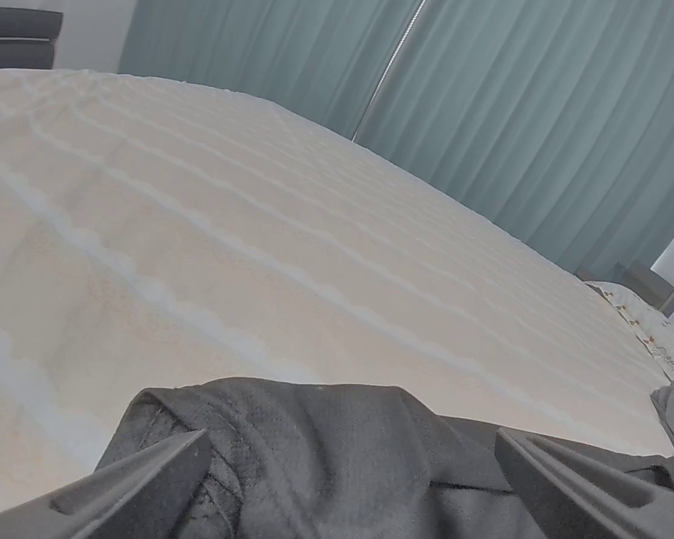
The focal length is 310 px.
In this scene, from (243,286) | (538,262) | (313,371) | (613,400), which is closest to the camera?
(313,371)

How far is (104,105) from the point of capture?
327 millimetres

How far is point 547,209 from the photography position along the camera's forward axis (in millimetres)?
1265

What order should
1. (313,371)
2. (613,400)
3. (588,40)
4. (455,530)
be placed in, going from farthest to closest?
1. (588,40)
2. (613,400)
3. (313,371)
4. (455,530)

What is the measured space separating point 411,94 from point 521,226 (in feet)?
2.60

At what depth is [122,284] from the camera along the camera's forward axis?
13.3 centimetres

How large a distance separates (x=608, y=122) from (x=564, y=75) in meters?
0.29

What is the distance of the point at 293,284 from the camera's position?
0.20 meters

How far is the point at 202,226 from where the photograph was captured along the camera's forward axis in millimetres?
206

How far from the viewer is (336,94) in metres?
1.34

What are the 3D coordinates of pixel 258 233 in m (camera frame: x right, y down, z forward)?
(-0.059, -0.027, 0.229)

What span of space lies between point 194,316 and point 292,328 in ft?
0.17

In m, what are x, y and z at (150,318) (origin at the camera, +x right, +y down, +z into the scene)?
(-0.083, 0.021, 0.125)

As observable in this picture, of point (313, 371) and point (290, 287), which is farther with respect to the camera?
point (290, 287)

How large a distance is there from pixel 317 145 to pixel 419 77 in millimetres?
894

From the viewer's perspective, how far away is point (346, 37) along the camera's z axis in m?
1.22

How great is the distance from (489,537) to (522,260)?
73.4 cm

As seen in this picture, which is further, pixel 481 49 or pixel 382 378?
pixel 481 49

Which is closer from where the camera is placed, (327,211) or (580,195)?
(327,211)

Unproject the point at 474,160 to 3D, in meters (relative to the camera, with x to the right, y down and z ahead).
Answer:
(0.614, -0.496, 1.288)

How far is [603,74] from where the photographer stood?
953 millimetres

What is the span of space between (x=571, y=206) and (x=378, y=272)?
147.3 cm

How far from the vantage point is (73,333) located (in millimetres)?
101
